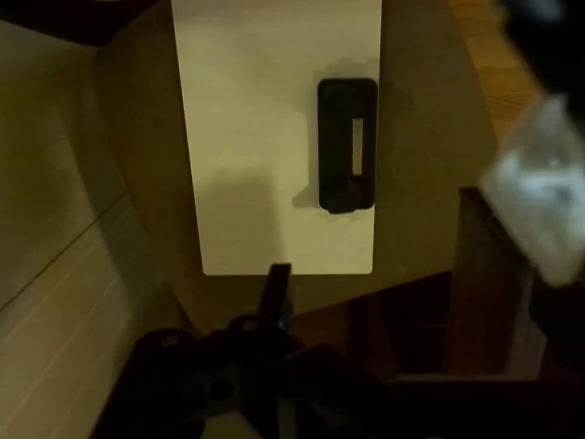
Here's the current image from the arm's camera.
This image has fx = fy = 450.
Locate a pale panel with one point. Don't guess: give skip if it isn't shown. -> (261, 134)
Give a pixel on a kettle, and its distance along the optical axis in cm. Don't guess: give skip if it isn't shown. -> skip
